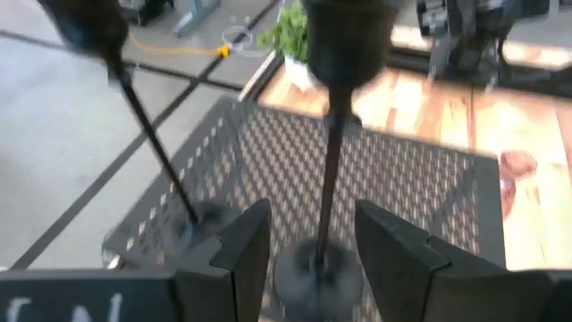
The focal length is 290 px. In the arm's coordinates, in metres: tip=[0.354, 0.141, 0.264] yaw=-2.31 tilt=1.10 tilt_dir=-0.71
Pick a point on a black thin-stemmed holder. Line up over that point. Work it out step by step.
Black thin-stemmed holder: pixel (318, 282)
Going straight down, the gripper lands at: (313, 313)
Error right in the image ≈ 0.004 m
Error up in the image ≈ 0.019 m
Image right, in the arm's axes = (cos(yaw), sin(yaw)) = (cos(-2.31), sin(-2.31)) = (-0.674, -0.739)
Image up, in the arm's axes = (-sin(yaw), cos(yaw)) = (0.739, -0.674)
Move = error right × image right + error up × image up = 0.004 × (-0.674, -0.739) + 0.019 × (0.739, -0.674) = (0.011, -0.016) m
Goal = tip + move = (0.354, 0.141) + (0.011, -0.016) = (0.365, 0.125) m
Length of the move = √(0.011² + (-0.016)²) = 0.019 m
Already lined up (within 0.02 m)? 0.019 < 0.02, so yes
